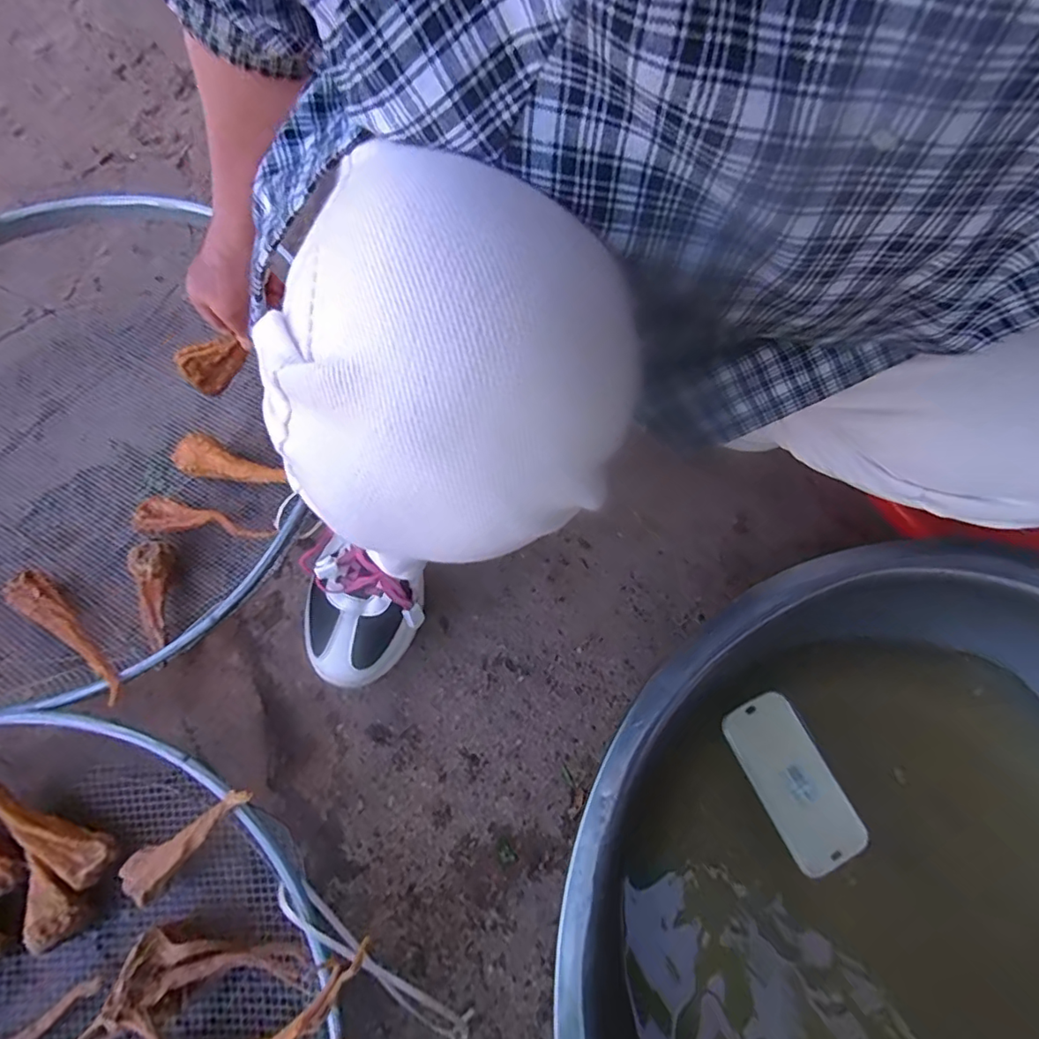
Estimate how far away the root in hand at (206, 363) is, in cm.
52.2
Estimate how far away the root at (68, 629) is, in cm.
44.0
